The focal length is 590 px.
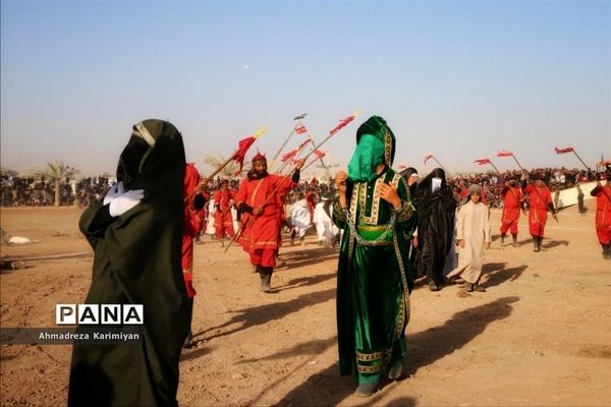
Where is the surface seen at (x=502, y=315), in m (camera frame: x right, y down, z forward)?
(2.58, 1.47, 7.75)

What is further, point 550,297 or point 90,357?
point 550,297

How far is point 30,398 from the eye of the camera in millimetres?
4977

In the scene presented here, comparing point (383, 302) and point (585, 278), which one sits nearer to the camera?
point (383, 302)

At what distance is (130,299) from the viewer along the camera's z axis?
2898mm

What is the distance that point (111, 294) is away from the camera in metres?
2.96

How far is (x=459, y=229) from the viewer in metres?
9.51

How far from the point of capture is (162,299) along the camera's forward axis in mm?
2998

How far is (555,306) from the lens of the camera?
8.23 metres

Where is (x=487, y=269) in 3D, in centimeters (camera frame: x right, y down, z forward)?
(370, 134, 1207)

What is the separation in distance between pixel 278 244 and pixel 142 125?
7.31 meters

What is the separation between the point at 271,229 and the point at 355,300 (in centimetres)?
468

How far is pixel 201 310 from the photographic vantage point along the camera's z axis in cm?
841

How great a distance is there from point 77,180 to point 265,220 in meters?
44.1

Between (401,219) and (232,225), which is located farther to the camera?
(232,225)

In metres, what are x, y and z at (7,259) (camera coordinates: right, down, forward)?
(-6.59, 1.25, 13.10)

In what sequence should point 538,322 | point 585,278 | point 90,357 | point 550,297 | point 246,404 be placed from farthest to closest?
point 585,278
point 550,297
point 538,322
point 246,404
point 90,357

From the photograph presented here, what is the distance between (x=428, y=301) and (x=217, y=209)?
9810 mm

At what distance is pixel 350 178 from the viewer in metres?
5.15

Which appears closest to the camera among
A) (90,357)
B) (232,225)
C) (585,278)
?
(90,357)

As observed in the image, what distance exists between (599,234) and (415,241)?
17.7 feet

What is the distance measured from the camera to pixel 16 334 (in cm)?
708

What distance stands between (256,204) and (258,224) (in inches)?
14.1
